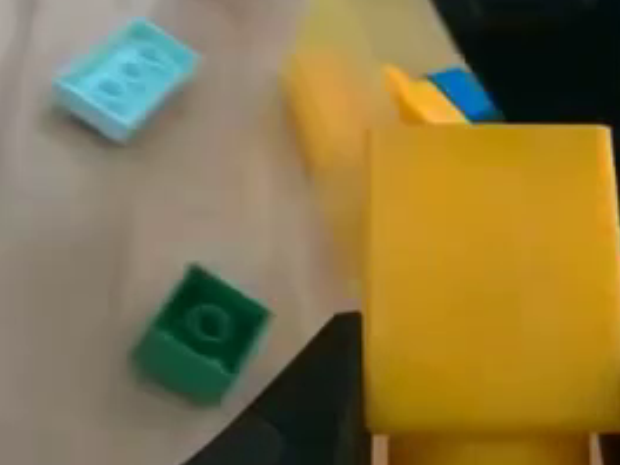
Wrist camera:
1. Which way would a fan aimed from the blue brick at (118, 83) at the yellow brick at (494, 308) push the air, left or right as seen by the camera?
A) left B) right
B) right
2. Does moving the yellow brick at (494, 308) a short way to the left in the image take it farther from the blue brick at (118, 83)?
A) yes B) no
B) no
3. Suppose the arm on whichever side of the frame is closer handles the small green brick at (198, 346). Is that the right-side arm?
A) no B) yes
A) no
4. Suppose you tipped the photo onto its side so its top edge faced right. Which of the blue brick at (118, 83) or the small green brick at (198, 346) would sit nearer the left edge?
A) the blue brick B) the small green brick
B) the small green brick
